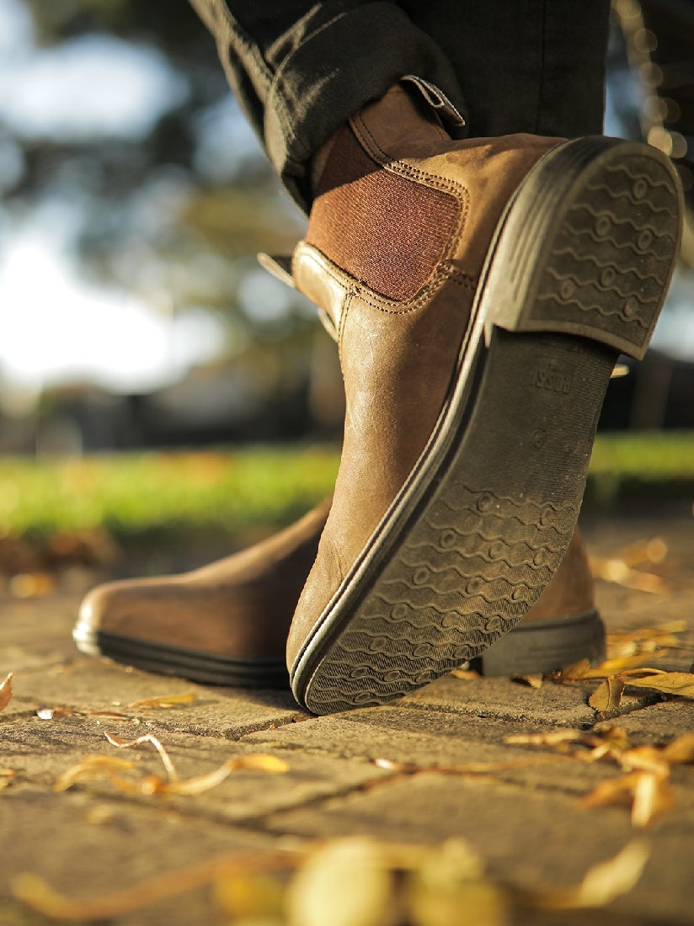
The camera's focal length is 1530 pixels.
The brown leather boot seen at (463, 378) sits 63.9cm from the camera.
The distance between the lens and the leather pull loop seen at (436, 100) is 70.3cm.
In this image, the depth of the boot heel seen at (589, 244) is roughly 61.7cm.
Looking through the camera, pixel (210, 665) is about 77.4cm away.
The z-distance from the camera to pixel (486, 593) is 65.1cm.
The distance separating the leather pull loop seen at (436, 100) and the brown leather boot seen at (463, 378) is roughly 14.6cm.
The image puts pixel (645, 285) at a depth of 64.2cm.
